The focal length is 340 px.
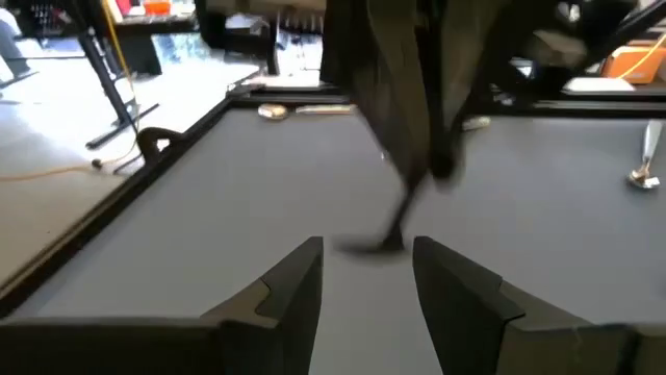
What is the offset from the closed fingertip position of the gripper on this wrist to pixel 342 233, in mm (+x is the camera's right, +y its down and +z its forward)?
(-3, 26, 241)

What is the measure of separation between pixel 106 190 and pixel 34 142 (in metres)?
1.156

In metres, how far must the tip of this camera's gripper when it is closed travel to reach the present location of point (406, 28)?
0.076

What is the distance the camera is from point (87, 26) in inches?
72.55

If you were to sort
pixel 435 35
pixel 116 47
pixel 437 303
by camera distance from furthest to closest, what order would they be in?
pixel 116 47 → pixel 435 35 → pixel 437 303

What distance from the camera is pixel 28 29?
1.934m

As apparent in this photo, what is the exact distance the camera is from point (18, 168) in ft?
7.340

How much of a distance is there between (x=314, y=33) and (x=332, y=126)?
0.402 metres

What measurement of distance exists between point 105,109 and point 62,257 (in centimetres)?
323.7

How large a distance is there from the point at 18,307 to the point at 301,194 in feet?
0.942

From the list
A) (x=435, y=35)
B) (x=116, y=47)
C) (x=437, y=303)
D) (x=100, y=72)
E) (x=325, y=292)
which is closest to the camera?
(x=437, y=303)

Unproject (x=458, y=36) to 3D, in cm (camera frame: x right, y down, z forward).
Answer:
(4.1, -5.1, 11.2)

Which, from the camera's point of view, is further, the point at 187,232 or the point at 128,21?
the point at 128,21

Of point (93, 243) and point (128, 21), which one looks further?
point (128, 21)

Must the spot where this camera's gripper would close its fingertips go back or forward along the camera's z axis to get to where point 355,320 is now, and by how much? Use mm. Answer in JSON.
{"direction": "forward", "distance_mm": 163}

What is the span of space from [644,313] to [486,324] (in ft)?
0.973

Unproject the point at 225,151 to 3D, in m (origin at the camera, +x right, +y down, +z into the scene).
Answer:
(-0.166, -0.059, 0.504)

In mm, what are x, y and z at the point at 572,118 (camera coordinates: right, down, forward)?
(360, -110, 507)

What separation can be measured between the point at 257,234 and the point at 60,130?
3184 millimetres

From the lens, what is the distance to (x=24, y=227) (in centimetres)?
174.7

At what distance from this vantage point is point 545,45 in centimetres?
14.6

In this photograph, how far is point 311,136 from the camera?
51.9 centimetres

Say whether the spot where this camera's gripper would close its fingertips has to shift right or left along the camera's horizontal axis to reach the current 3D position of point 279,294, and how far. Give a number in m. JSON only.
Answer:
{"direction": "left", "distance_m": 0.021}

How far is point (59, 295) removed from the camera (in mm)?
312

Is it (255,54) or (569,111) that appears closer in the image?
(255,54)

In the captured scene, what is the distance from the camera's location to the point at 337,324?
0.888 feet

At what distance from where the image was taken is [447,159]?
104mm
